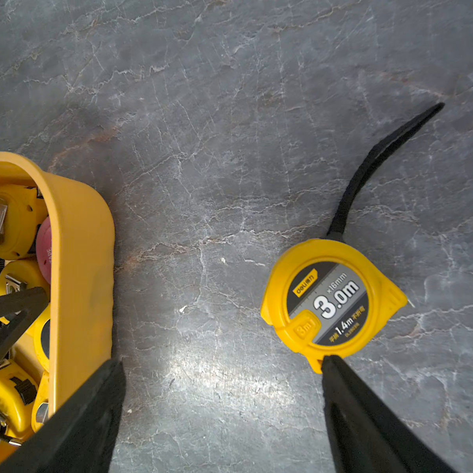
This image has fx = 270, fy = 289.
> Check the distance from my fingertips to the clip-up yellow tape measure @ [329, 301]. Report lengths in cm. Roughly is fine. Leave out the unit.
7
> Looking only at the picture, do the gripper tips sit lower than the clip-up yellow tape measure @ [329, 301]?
yes
